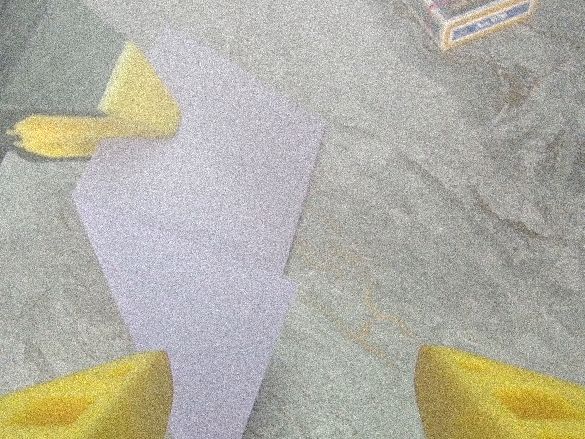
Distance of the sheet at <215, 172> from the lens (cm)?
18.9
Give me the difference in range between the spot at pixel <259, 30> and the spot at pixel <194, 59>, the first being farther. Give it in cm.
9.0
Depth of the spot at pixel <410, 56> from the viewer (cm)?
24.9
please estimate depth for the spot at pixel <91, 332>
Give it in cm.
20.8
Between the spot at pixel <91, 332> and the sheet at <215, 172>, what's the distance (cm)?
10.6
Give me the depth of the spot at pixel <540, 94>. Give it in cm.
22.0
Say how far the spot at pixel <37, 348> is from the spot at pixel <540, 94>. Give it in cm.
30.0
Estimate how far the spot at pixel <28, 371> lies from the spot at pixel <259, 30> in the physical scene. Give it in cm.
25.2
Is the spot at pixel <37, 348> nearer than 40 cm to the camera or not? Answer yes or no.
Yes.
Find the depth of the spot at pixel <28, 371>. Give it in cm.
20.5
